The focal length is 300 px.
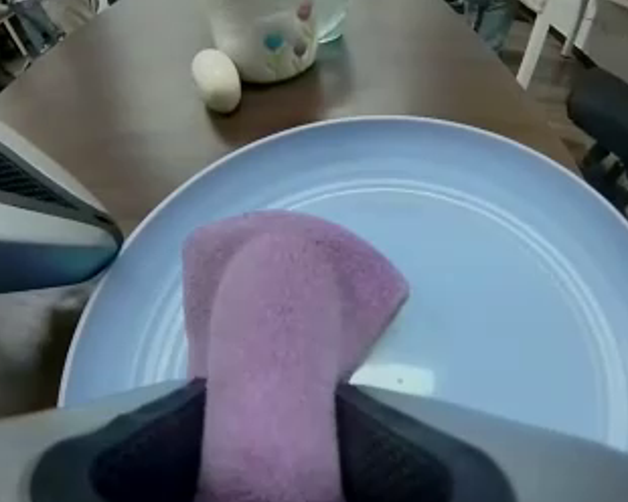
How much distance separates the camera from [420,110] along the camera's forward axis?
0.716ft

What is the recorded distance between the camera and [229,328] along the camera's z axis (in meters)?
0.090

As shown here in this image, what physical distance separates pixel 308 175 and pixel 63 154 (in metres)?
0.240

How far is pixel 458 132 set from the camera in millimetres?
149

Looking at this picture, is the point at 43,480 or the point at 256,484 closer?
the point at 43,480

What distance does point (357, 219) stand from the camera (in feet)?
0.508

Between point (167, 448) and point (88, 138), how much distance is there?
28.6 centimetres

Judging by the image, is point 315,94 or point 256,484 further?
point 315,94

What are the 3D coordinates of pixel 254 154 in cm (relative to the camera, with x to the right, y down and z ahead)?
(-2.9, -4.9, 14.8)

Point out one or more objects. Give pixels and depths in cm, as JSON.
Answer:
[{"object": "pale blue plate", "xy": [521, 270], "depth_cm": 13.7}, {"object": "purple cloth", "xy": [272, 330], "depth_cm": 8.9}]

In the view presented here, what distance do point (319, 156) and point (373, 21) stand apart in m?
0.291

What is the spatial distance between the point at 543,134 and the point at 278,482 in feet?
0.885

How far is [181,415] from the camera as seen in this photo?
7.0 cm

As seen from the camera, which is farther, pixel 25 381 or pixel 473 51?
pixel 473 51

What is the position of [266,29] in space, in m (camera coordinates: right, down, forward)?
(-0.032, -0.171, 0.202)

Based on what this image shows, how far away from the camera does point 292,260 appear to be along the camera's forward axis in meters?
0.098

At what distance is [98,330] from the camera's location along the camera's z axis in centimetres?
10.2

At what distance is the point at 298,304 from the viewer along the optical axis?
0.313 ft
